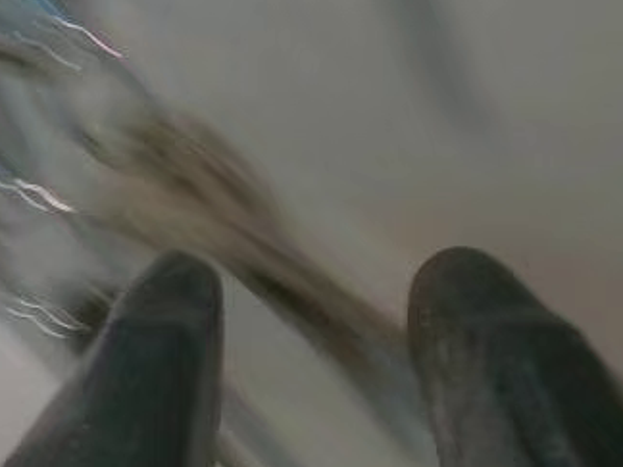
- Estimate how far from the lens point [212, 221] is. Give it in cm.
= 13.7
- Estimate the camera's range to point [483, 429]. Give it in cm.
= 7.4
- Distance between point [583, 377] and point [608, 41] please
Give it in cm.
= 3.2
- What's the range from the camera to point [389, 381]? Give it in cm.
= 12.6
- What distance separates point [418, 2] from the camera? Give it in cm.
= 8.6
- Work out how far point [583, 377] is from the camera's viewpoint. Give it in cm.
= 7.2
